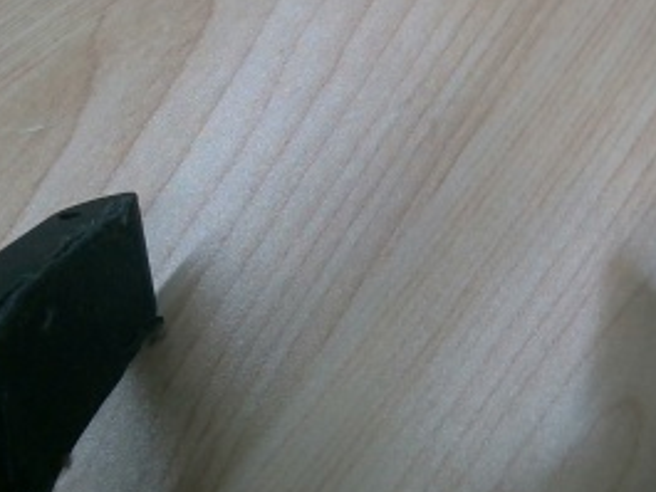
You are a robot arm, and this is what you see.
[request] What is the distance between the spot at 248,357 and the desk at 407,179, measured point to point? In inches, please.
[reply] 1.8in
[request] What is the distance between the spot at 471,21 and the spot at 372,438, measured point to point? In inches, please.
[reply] 3.7in
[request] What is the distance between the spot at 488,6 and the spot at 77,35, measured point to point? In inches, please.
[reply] 3.8in
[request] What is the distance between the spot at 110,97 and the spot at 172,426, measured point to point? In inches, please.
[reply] 2.8in
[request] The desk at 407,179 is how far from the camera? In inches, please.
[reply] 4.3in
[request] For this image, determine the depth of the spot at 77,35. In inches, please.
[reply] 5.0in
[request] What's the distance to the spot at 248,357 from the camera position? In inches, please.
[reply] 3.9in
